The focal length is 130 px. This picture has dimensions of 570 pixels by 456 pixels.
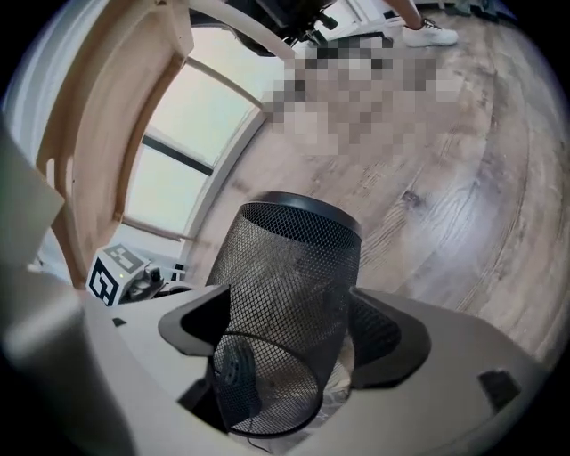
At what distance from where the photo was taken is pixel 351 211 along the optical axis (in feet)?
0.842

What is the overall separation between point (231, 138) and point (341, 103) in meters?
1.032

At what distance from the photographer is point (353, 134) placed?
11.91 inches

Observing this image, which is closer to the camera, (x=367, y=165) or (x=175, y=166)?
(x=367, y=165)

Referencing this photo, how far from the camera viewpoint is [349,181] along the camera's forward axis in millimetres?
277

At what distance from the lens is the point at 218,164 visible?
1.021 metres

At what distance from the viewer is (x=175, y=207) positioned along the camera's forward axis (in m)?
1.168

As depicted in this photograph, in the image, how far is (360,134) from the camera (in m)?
0.288

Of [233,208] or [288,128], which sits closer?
[288,128]

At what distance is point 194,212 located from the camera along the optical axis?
1.115 m

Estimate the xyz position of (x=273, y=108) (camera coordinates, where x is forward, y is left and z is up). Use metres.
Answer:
(0.779, 0.087, 0.830)

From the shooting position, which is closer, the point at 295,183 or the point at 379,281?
the point at 379,281

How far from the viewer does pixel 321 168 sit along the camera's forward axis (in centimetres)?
34.6

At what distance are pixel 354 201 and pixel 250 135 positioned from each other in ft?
3.037

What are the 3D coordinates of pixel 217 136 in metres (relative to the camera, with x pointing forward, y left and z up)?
(1.012, 0.617, 0.797)

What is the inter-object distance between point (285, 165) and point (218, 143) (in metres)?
1.001

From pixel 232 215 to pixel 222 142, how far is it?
0.891 metres

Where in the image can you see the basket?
(286, 304)
